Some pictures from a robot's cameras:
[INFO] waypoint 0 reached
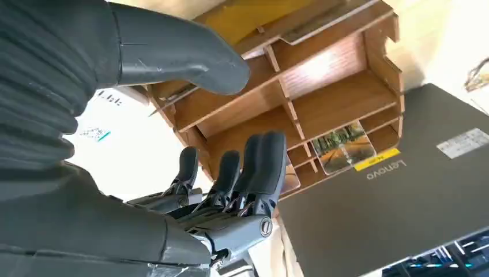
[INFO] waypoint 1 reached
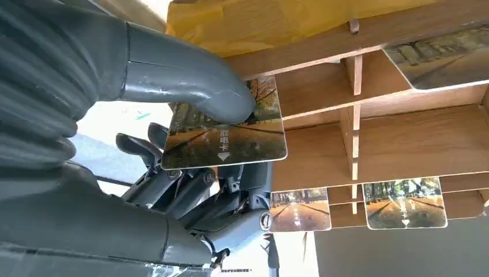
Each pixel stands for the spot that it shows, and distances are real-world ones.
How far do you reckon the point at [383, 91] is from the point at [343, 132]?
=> 2.8 in
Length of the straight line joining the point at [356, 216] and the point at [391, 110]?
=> 4.0 in
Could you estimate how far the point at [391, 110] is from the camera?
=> 8.1 in
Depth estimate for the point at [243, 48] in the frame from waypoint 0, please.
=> 7.5 in
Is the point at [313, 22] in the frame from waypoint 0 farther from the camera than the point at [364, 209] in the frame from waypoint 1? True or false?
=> false
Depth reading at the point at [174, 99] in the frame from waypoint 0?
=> 7.6 in
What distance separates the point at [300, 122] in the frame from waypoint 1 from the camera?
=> 9.0 in
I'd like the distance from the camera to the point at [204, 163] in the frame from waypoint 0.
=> 9.9 in
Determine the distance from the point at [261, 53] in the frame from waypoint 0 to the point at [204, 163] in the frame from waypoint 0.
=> 4.6 in
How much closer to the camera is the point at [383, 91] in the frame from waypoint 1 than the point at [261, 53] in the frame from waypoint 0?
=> 2.6 in
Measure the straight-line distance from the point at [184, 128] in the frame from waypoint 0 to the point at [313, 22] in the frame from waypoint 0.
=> 5.1 in
